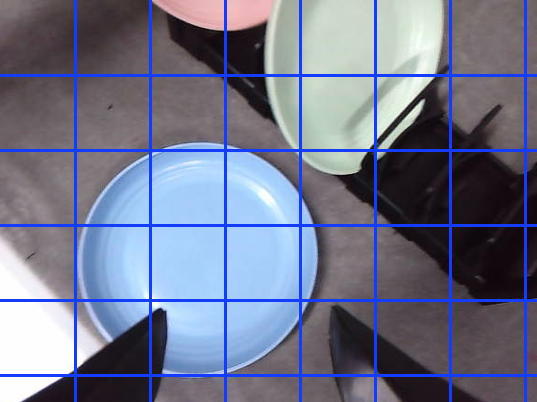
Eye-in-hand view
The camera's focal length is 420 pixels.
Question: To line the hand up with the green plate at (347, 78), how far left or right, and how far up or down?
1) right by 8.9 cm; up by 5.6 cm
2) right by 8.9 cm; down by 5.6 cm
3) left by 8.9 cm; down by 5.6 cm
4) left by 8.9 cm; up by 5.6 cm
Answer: 1)

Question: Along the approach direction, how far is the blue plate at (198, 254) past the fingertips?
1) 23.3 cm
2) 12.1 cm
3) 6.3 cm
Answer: 1)

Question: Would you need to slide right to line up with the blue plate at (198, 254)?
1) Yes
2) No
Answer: 2)

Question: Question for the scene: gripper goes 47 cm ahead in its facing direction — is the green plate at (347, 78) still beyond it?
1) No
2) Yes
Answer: 1)

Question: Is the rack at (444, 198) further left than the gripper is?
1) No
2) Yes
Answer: 1)

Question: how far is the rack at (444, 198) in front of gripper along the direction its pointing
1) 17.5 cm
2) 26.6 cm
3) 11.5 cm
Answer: 2)

